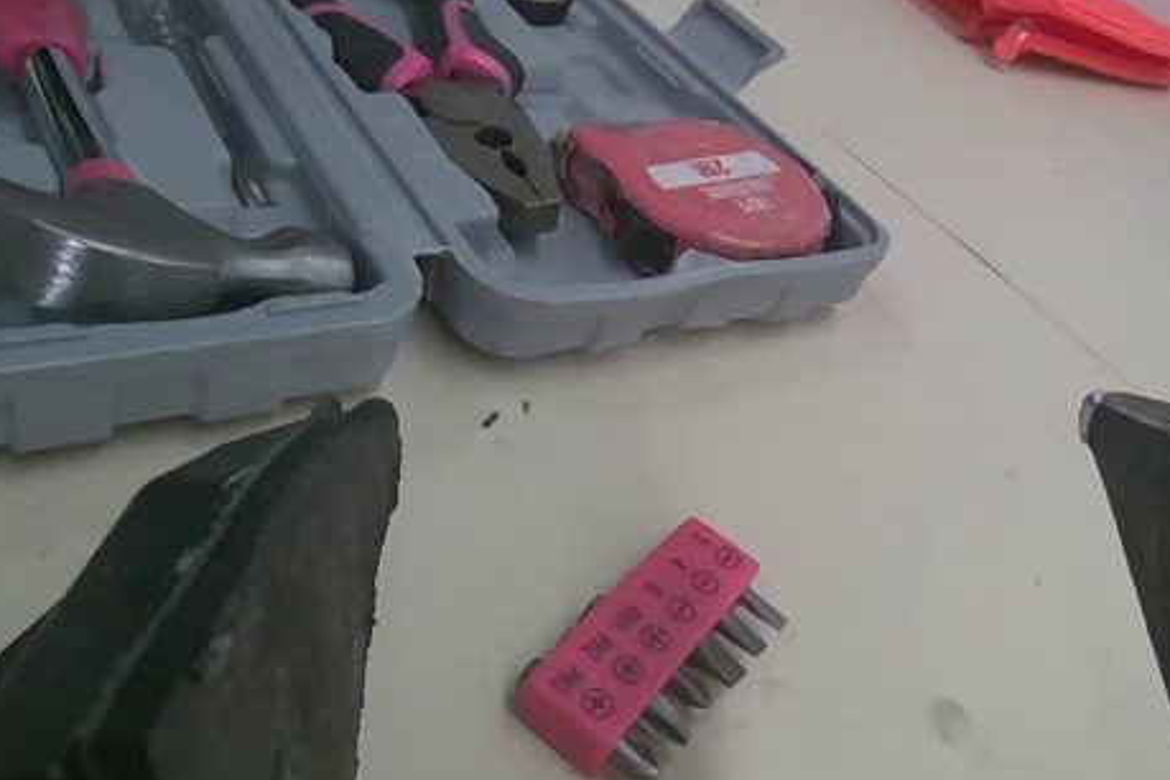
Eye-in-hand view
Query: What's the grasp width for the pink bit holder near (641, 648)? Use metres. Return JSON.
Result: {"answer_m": 0.024}
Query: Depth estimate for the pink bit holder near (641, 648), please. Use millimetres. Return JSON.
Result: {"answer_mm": 149}
